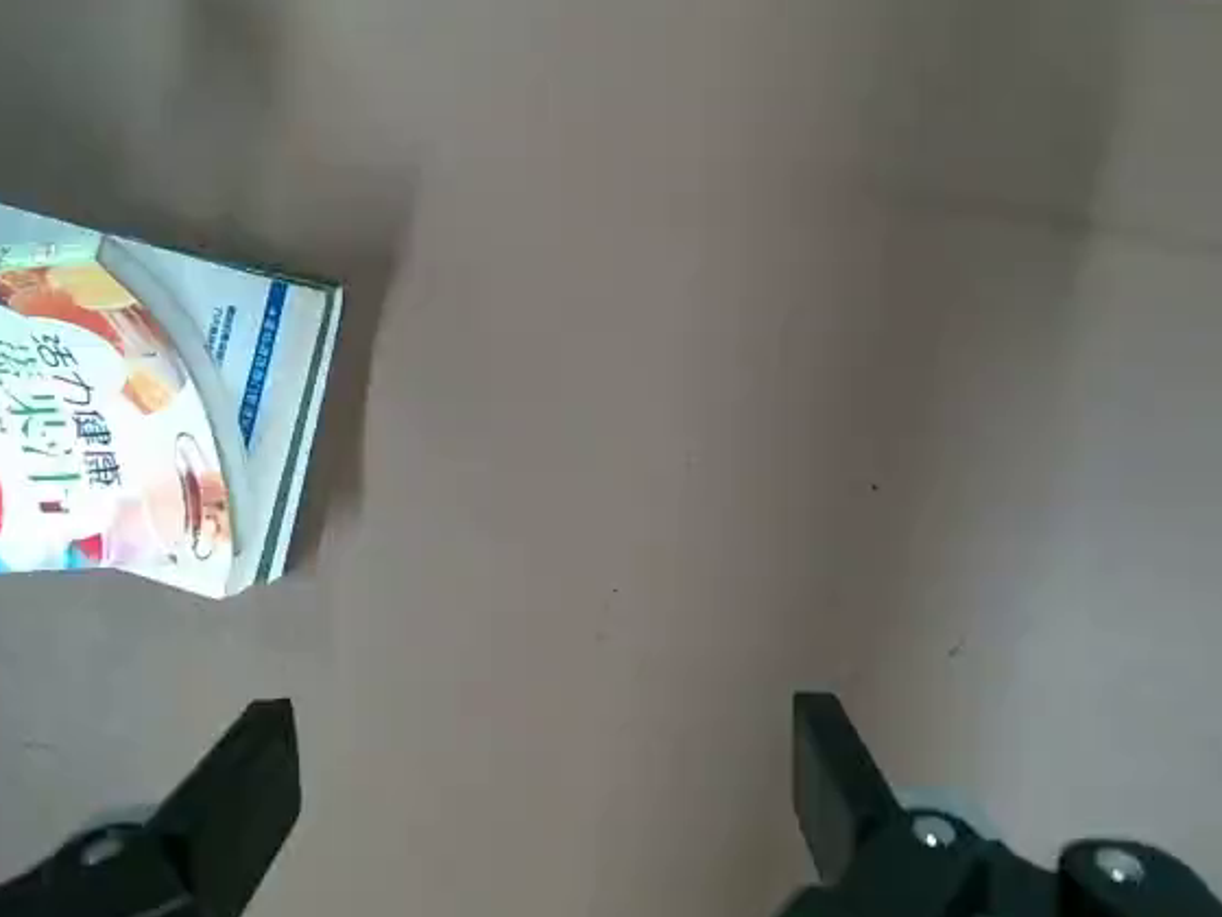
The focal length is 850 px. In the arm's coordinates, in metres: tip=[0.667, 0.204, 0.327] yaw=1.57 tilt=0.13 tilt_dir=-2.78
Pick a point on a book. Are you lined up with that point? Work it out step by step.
Book: pixel (112, 396)
Where the gripper would land: (612, 507)
Gap right in the image ≈ -0.252 m
Gap up in the image ≈ 0.064 m
Image right, in the arm's axes = (cos(yaw), sin(yaw)) = (cos(1.57), sin(1.57)) = (0.001, 1.000)
Image up, in the arm's axes = (-sin(yaw), cos(yaw)) = (-1.000, 0.001)
Move = gap right · image right + gap up · image up = -0.252 · (0.001, 1.000) + 0.064 · (-1.000, 0.001) = (-0.064, -0.252) m
Goal = tip + move = (0.667, 0.204) + (-0.064, -0.252) = (0.603, -0.048) m
Length of the move = √((-0.064)² + (-0.252)²) = 0.260 m
Lined up (within 0.02 m)? 0.260 ≥ 0.02, so no
